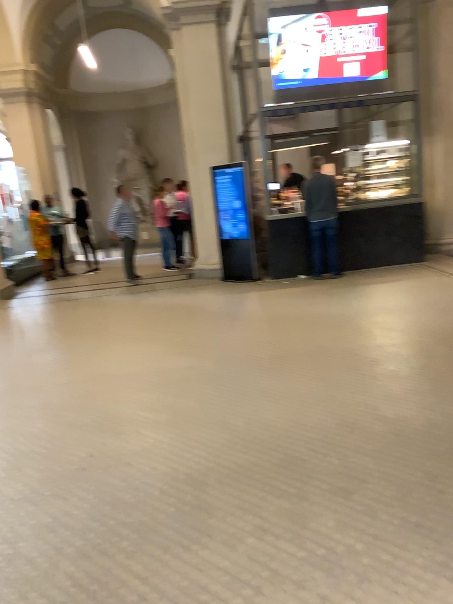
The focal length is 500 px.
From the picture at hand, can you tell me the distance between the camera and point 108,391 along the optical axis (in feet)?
12.8

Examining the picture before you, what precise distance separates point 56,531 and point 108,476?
0.44 meters

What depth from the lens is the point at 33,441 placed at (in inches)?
128

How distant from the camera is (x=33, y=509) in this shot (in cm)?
250

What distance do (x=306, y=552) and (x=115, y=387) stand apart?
2338 mm

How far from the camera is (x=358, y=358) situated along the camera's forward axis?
160 inches

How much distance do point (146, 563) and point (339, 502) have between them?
896 mm

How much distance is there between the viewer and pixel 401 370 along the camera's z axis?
3736 mm

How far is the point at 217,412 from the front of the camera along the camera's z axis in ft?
11.0

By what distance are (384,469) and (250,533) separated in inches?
31.2

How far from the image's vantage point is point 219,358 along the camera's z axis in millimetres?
4383

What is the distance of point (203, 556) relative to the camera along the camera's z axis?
6.76 feet

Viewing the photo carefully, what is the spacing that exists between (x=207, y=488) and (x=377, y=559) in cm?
89

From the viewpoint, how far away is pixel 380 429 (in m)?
2.92

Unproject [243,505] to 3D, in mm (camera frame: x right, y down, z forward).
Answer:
(73, 961, 2357)

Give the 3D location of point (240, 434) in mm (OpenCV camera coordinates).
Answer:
(80, 808, 3027)

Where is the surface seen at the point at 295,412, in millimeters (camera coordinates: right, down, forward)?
(435, 726, 3234)
